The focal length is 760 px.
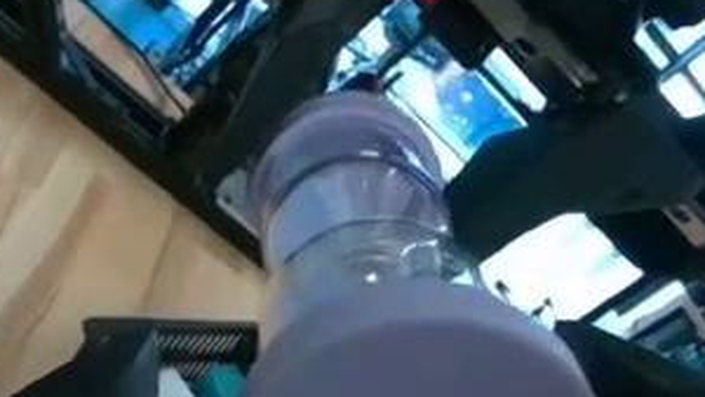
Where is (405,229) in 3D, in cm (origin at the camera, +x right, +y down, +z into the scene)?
(0.7, 0.4, 10.9)

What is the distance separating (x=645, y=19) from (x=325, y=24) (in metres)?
0.073

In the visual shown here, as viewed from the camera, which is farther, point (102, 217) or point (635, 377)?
point (102, 217)

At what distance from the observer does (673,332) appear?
3.912m

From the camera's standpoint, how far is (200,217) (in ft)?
2.071

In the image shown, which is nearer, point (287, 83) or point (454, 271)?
point (454, 271)

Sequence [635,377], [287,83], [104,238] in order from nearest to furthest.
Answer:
[635,377] < [287,83] < [104,238]

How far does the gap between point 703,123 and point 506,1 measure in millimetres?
54

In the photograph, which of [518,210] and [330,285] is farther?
[518,210]

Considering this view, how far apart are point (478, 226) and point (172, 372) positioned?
30.6cm

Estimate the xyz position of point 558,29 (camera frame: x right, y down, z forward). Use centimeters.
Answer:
(4.6, -3.8, 18.0)

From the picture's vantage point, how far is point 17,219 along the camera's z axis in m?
0.455

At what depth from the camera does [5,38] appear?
0.556 meters

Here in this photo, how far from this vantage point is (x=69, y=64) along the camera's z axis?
0.578 metres

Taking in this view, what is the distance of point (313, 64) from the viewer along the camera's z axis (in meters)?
0.164

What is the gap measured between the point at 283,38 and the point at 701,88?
196.56 inches

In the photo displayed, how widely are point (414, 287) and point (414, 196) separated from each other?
40 millimetres

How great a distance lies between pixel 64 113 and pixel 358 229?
520 mm

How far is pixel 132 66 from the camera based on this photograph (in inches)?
27.05

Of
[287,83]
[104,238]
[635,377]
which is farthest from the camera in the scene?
[104,238]

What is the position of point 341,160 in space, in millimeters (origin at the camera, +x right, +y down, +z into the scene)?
(-2, -7, 136)

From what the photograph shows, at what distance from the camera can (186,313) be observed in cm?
52.7

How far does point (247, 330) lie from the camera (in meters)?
0.477
